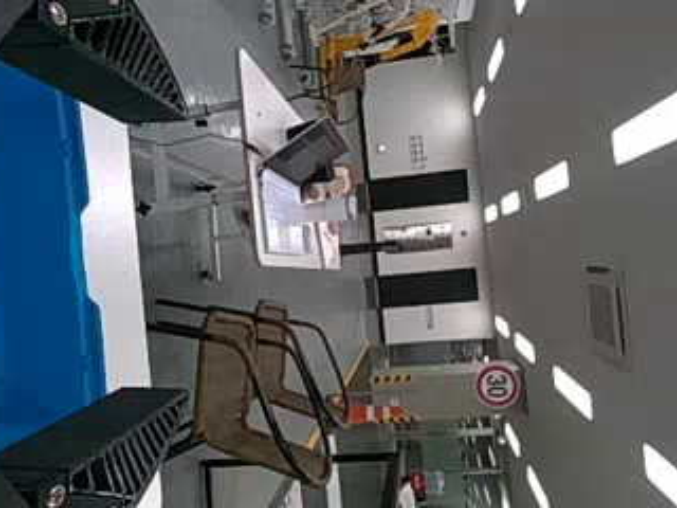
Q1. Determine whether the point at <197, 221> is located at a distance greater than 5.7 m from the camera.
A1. Nope

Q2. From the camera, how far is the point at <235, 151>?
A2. The point at <235, 151> sits about 3.09 m away.

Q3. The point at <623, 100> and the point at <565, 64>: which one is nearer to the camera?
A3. Pretty sure it's the point at <623, 100>.

